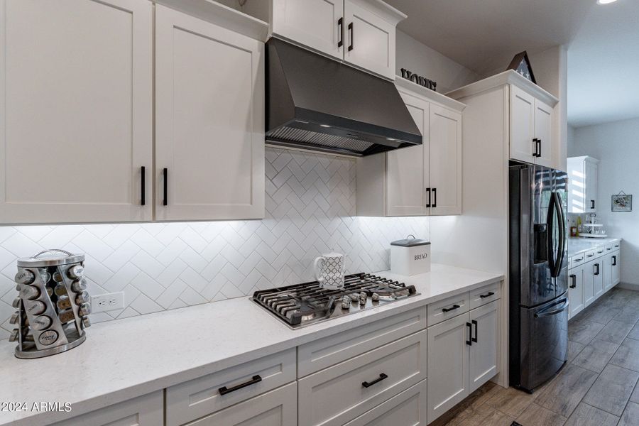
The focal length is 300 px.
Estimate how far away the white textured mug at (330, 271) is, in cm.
184.6
